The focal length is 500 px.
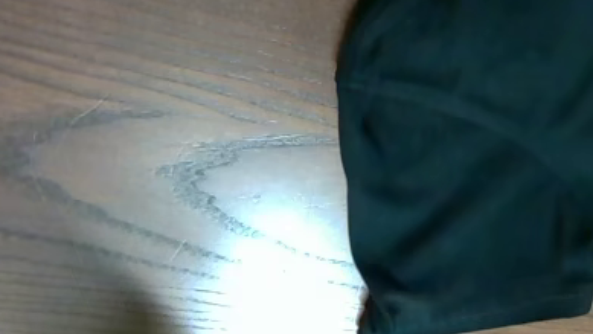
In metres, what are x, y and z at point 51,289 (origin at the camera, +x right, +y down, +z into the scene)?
(-0.133, 0.067, 0.287)

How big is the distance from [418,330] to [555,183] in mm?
120

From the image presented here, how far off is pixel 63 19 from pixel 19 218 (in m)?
0.10

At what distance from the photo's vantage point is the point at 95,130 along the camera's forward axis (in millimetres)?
267

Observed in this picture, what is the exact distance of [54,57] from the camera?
0.846ft

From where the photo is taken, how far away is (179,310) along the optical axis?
0.29 meters

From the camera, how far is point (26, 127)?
0.27 meters

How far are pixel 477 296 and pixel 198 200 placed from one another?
173mm

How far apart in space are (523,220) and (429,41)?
0.393ft

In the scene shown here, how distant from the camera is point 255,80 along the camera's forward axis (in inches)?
10.33

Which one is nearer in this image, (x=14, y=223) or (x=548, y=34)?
(x=548, y=34)

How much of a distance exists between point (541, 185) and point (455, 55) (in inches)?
3.70

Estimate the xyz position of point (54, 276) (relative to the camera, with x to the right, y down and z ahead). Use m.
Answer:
(-0.130, 0.060, 0.286)

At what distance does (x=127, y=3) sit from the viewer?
253mm

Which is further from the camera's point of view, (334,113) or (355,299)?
(355,299)

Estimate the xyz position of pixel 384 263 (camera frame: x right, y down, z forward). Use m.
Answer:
(0.052, 0.056, 0.281)

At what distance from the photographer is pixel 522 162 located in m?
0.27

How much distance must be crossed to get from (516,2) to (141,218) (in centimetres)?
23.1

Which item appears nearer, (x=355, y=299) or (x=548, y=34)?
(x=548, y=34)

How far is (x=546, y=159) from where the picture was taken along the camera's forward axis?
0.895 ft

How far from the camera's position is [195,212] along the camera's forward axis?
0.28m
